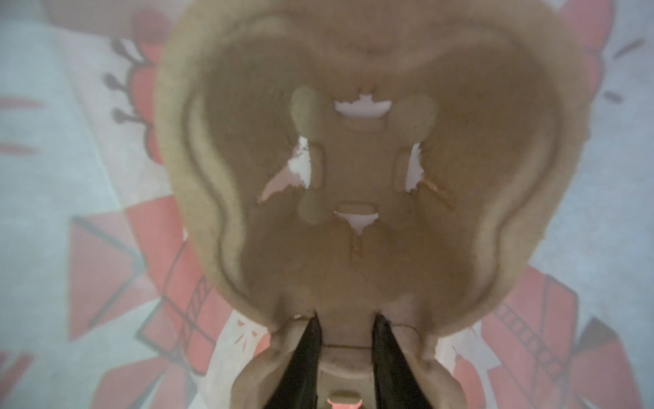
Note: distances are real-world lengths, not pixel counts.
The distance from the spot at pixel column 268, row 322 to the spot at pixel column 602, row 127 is 0.155 metres.
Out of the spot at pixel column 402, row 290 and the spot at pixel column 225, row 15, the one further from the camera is the spot at pixel column 402, row 290.
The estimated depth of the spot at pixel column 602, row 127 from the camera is 0.096 metres.
